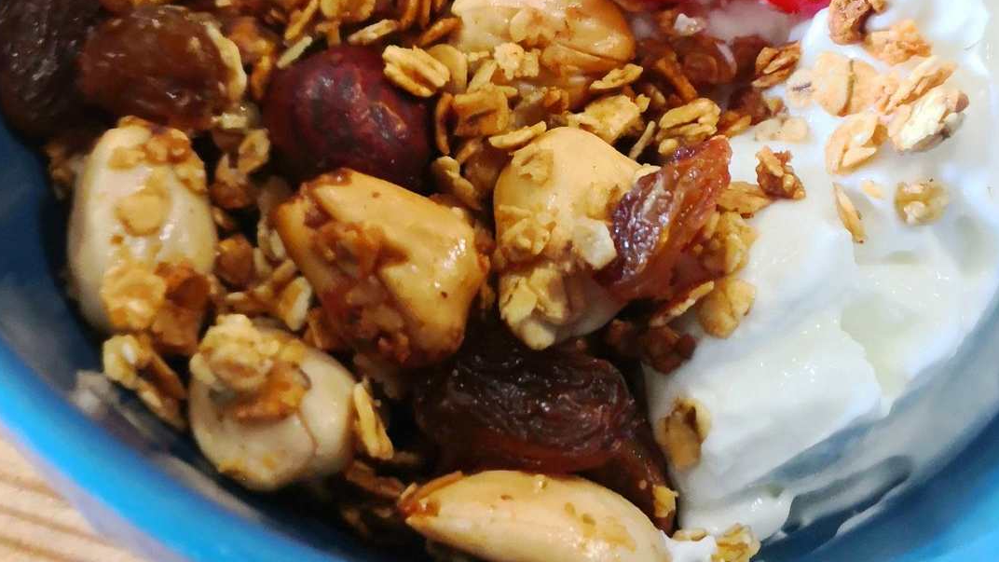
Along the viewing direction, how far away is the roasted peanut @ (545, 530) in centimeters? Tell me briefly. Roughly 12.3 cm from the viewpoint.
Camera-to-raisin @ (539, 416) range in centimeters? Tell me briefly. Maybe 12.9 cm.
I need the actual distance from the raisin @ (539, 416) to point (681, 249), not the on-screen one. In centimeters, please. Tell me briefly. My estimate is 1.6 cm.
